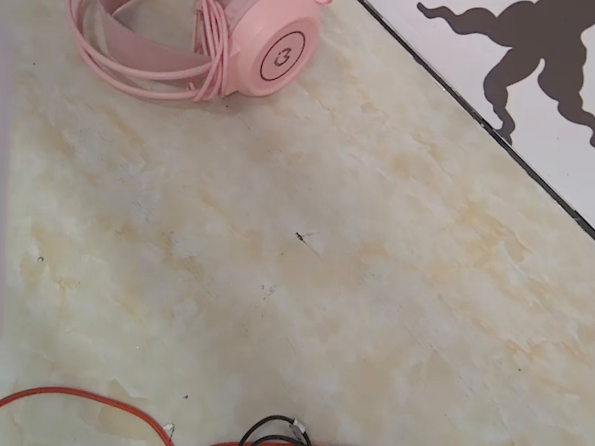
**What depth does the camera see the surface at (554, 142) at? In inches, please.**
That's 22.5 inches.

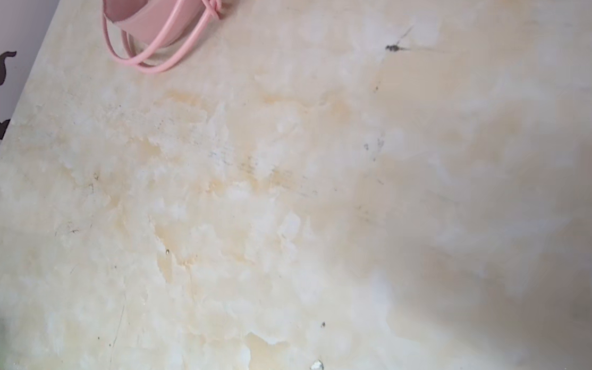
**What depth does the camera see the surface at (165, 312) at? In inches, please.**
That's 10.1 inches.

